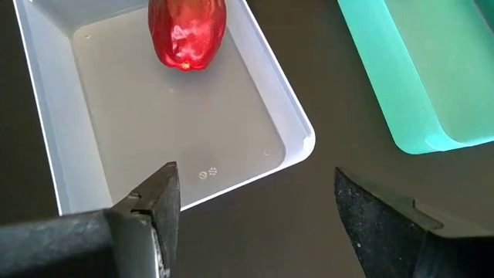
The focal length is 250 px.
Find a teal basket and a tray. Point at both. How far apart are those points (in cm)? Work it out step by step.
Teal basket: at (424, 38), depth ≈ 31.0 cm
Tray: at (134, 114), depth ≈ 26.6 cm
Difference across the image ≈ 35.4 cm
Depth difference = 31.0 − 26.6 = 4.4 cm
Total distance = √(difference across the image² + depth difference²) = √(35.4² + 4.4²) = 35.7 cm
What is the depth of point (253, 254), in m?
0.234
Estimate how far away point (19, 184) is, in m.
0.245
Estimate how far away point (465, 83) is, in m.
0.292
